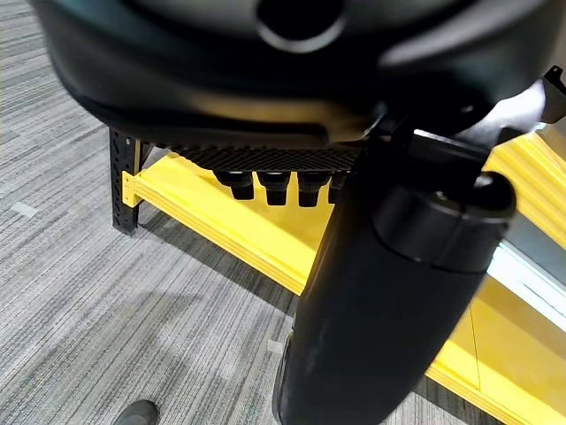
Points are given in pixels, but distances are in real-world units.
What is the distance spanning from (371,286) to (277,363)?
64.4 cm

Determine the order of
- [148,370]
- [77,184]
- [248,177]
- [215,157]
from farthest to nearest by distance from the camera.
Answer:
[77,184] > [148,370] > [248,177] > [215,157]

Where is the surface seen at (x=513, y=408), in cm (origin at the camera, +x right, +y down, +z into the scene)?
(53.3, 45.1, 63.8)

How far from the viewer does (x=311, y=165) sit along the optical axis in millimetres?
88

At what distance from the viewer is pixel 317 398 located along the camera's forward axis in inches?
3.74

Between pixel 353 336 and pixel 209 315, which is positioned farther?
pixel 209 315

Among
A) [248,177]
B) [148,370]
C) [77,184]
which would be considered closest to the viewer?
[248,177]

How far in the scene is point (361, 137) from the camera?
61mm

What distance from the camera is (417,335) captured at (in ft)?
0.229

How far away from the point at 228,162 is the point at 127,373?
1.891 ft

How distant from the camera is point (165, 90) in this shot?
0.048m

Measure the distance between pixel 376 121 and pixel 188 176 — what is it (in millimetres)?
554

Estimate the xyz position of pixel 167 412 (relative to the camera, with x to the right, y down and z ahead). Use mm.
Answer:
(-231, 345, 489)

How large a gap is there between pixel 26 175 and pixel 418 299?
82.7 centimetres

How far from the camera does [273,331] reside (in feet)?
2.176

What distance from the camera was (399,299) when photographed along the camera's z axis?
65mm

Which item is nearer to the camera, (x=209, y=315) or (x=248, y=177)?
(x=248, y=177)

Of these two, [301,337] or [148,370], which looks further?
[148,370]

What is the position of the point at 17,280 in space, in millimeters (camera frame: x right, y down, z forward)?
(-508, 105, 486)

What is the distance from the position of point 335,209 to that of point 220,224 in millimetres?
480

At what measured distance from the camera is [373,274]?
0.065 meters

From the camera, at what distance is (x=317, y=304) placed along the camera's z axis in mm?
82

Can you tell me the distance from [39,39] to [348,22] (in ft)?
4.086
